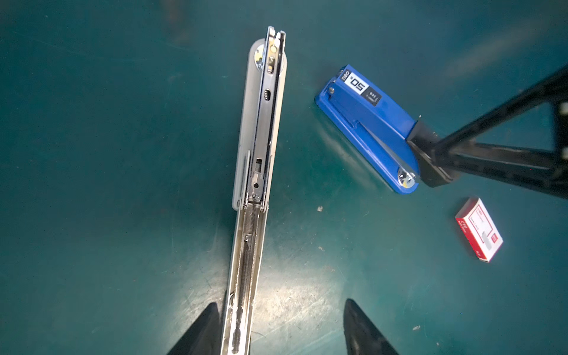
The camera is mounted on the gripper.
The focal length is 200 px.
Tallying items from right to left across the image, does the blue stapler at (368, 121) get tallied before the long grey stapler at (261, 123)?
yes
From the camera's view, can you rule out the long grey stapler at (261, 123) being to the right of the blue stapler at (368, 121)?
yes
